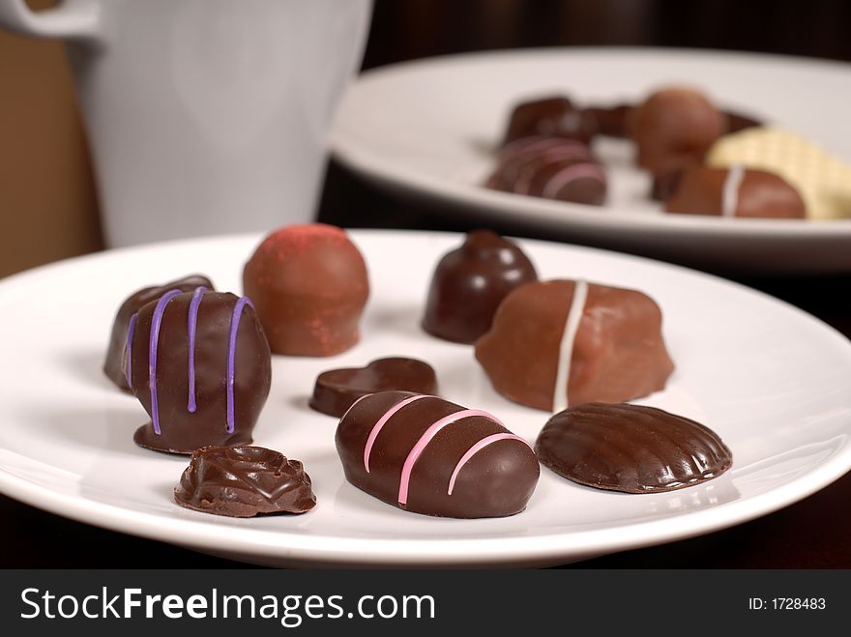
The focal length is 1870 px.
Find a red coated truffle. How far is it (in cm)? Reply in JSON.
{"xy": [308, 289], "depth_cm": 40.3}
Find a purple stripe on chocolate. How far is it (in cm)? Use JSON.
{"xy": [154, 354], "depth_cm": 34.8}
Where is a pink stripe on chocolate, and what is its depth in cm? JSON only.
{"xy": [427, 440], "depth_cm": 33.0}
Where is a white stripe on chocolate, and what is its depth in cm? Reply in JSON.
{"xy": [569, 346], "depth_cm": 38.3}
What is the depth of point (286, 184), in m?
0.485
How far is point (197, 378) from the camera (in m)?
0.348
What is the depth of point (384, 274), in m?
0.450
